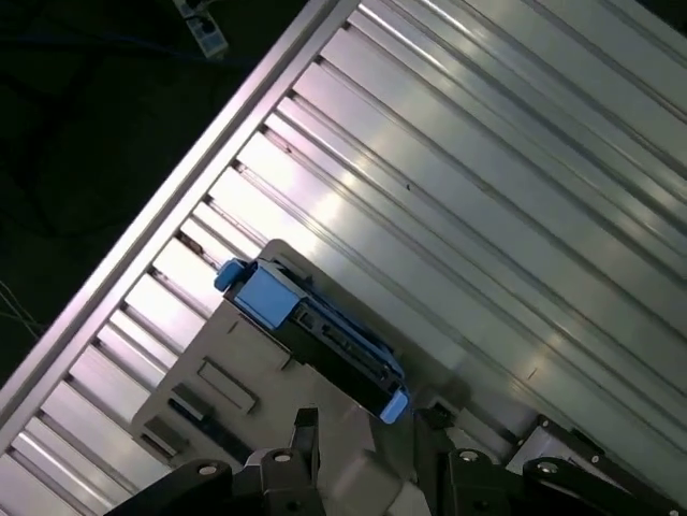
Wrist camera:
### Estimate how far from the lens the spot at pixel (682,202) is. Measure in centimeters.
37.3 centimeters

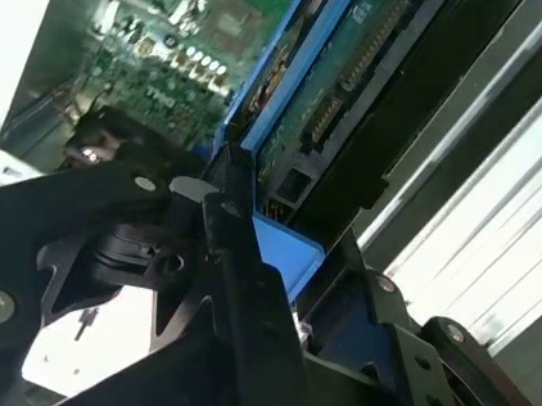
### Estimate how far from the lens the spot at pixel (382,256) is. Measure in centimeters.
33.6 centimeters

